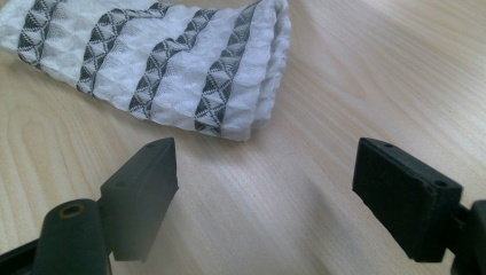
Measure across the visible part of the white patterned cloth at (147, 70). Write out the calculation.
True size ≈ 12.8 cm
Endpoints: (41, 70), (282, 70)
Size in the image = 282 − 41 = 241 px
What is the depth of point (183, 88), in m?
0.115
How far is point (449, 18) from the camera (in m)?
0.201
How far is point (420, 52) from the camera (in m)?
0.178
